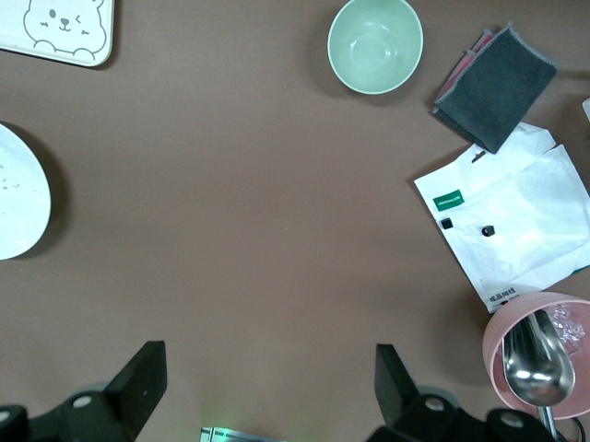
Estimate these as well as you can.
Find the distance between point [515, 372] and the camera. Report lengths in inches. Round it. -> 21 in
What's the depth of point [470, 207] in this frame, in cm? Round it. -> 54 cm
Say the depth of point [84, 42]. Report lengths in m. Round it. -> 0.50 m
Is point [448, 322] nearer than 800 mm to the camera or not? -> Yes
